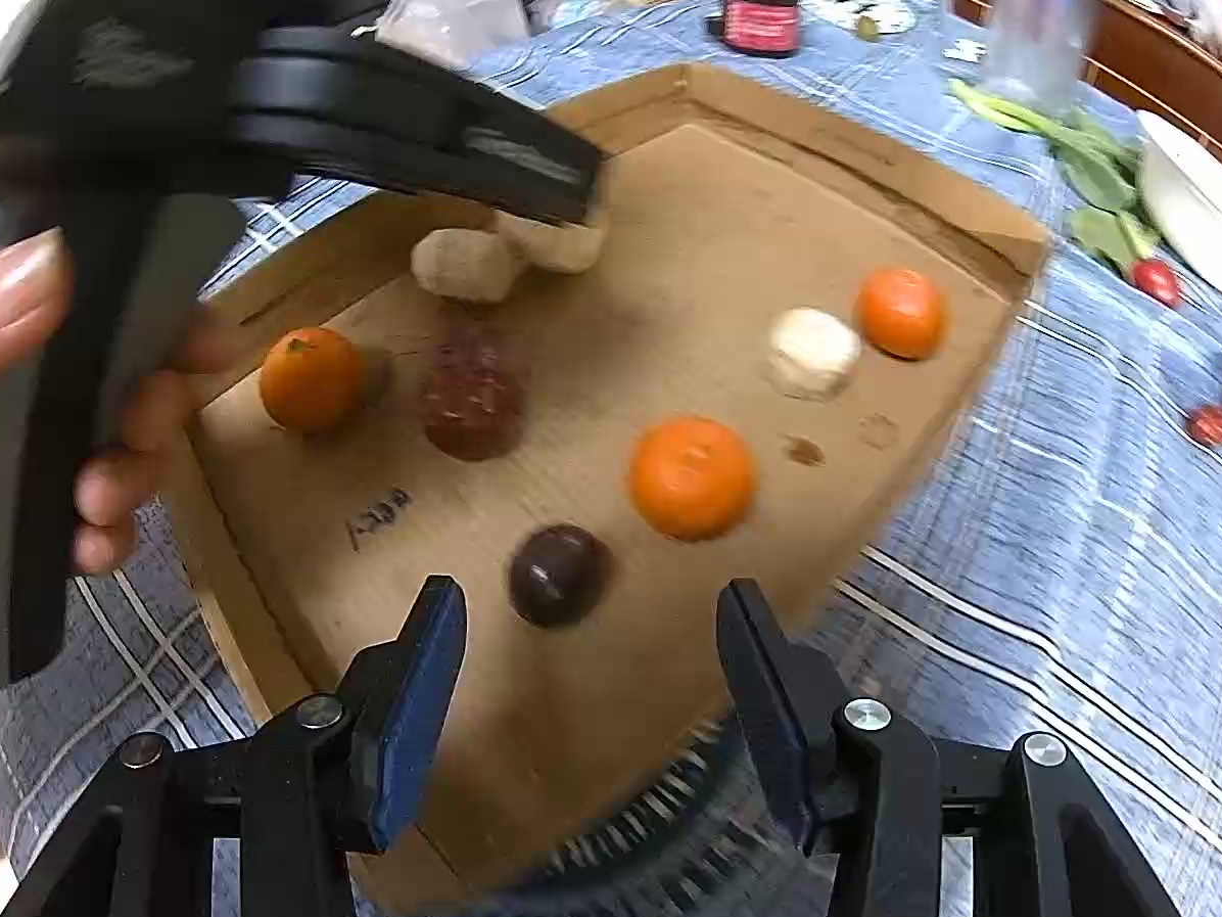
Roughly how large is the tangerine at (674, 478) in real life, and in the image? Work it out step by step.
Real span ≈ 3.3 cm
Edges: (629, 478), (754, 478)
Span in the image = 754 - 629 = 125 px
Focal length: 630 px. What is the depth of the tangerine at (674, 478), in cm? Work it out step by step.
Distance from the camera = focal length × real span / span in the image = 630 × 3.3 / 125 = 16.6 cm
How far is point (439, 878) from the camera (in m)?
0.113
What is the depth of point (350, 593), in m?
0.166
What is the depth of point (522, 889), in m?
0.120
